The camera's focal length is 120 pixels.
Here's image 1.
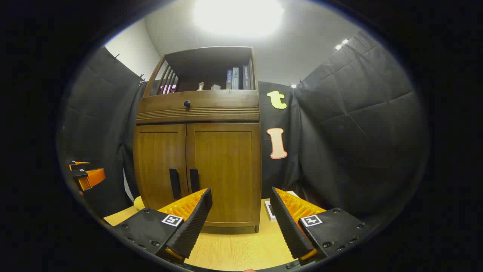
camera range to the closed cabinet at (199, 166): 415 mm
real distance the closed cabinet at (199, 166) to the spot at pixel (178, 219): 370 mm
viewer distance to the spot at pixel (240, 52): 577 mm
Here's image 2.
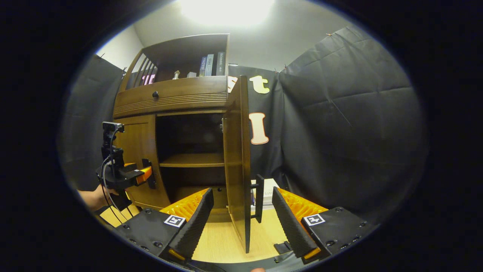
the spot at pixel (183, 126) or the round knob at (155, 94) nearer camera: the round knob at (155, 94)
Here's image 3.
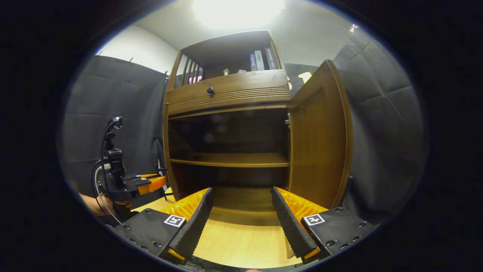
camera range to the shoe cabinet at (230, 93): 418 mm
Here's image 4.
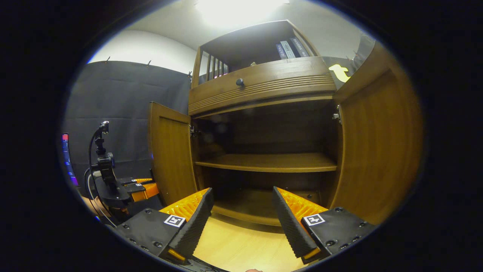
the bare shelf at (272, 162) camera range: 434 mm
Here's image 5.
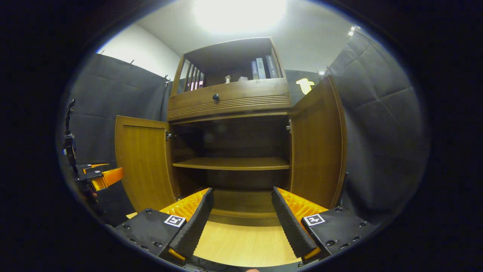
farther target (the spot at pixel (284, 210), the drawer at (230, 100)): the drawer at (230, 100)
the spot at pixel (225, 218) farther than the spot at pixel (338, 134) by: 407 mm
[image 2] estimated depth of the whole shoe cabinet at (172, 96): 389 mm
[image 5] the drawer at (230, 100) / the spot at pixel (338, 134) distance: 408 mm
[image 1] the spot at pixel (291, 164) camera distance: 1081 mm
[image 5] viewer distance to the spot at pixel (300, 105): 272 mm
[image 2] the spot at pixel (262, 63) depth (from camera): 1219 mm
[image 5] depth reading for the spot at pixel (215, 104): 465 mm
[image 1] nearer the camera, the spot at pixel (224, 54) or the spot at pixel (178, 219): the spot at pixel (178, 219)
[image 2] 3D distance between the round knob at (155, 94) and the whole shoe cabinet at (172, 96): 76 mm
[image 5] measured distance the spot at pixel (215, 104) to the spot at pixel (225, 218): 671 mm
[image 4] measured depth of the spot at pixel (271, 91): 327 mm
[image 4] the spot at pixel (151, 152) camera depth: 268 mm
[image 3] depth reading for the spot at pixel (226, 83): 424 mm
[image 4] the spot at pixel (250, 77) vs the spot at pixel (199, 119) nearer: the spot at pixel (250, 77)
